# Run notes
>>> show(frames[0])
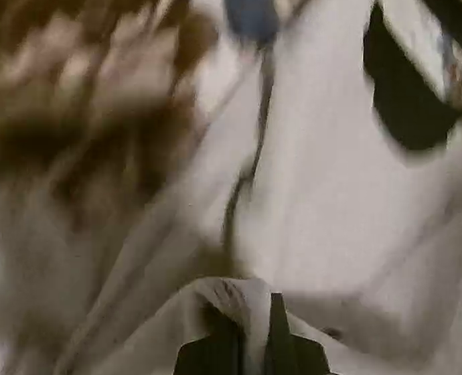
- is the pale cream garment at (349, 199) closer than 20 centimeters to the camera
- Nope.
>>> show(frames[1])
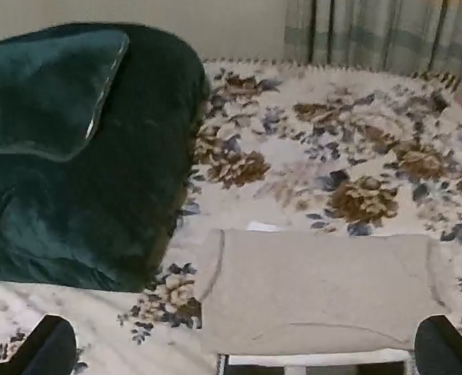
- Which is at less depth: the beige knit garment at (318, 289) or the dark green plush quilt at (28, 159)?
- The beige knit garment.
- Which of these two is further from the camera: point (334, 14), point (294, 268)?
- Point (334, 14).
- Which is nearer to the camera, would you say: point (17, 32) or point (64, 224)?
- Point (64, 224).
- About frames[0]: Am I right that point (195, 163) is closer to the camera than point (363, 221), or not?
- Yep.
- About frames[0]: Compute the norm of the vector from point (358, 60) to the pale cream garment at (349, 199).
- 10.6 centimeters.
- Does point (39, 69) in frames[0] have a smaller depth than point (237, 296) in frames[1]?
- Yep.
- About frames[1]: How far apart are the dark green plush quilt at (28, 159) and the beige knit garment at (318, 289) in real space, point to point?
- 60.0 centimeters.
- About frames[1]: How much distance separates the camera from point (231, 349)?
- 47.5 centimeters.
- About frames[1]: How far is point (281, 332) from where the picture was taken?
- 47.8 centimeters.
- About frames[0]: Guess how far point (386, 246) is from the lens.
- 30.6 centimeters.
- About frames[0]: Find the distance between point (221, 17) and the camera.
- 22.1 centimeters.
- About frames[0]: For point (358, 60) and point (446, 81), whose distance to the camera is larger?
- Point (446, 81).
